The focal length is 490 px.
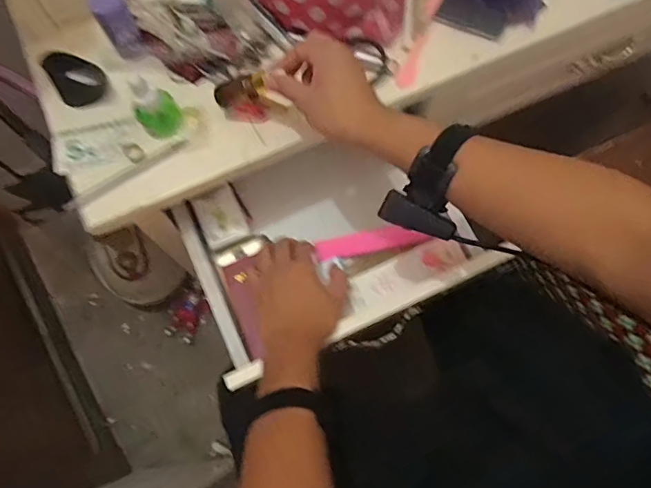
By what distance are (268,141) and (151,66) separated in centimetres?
16.4

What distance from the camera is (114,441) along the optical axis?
3.633 ft

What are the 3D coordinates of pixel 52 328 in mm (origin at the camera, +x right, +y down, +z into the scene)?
(-678, 209, 1226)

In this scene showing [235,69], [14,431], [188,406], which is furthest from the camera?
[188,406]

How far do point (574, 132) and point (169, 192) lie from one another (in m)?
1.323

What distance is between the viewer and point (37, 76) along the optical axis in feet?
1.776

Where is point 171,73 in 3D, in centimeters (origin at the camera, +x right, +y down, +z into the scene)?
(-17.4, -19.3, 55.6)

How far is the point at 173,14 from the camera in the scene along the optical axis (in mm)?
550

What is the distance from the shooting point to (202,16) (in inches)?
22.31

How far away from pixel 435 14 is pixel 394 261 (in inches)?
11.48

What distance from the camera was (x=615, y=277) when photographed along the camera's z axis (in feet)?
1.123

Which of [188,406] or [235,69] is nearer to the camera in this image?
[235,69]

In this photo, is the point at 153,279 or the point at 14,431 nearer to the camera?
the point at 14,431

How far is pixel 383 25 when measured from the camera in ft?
1.809

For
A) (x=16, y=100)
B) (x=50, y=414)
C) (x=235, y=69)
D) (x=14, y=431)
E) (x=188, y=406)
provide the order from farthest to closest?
(x=188, y=406), (x=50, y=414), (x=14, y=431), (x=16, y=100), (x=235, y=69)

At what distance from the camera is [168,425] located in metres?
1.146

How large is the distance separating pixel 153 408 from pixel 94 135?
0.811 meters

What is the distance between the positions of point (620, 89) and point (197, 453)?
1.389m

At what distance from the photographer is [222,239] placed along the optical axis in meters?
0.618

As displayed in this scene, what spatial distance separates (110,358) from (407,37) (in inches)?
40.13

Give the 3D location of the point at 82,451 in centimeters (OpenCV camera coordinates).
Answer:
(-50.9, 43.3, 103.7)

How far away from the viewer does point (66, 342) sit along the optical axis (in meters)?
1.236

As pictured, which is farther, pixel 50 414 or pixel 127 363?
pixel 127 363
